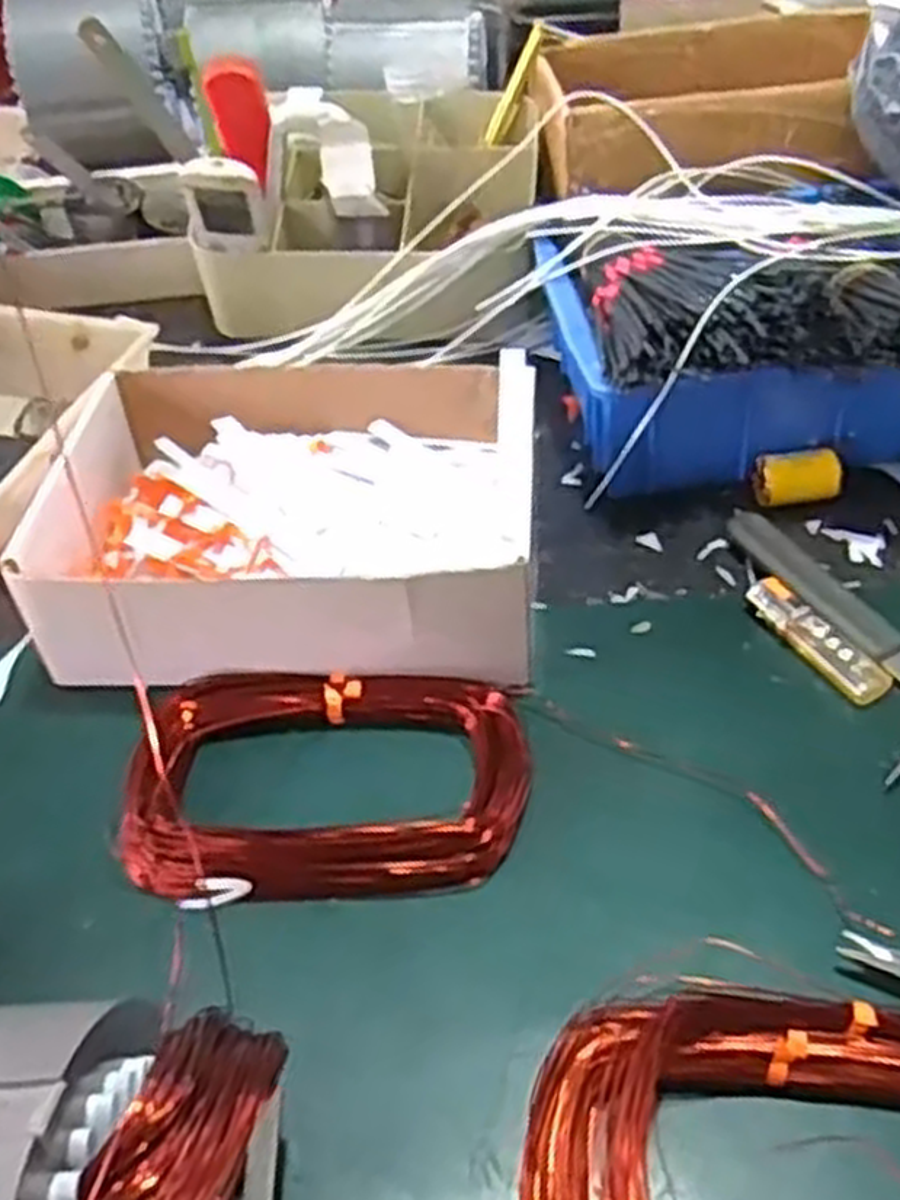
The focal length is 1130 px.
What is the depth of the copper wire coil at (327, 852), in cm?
50.2
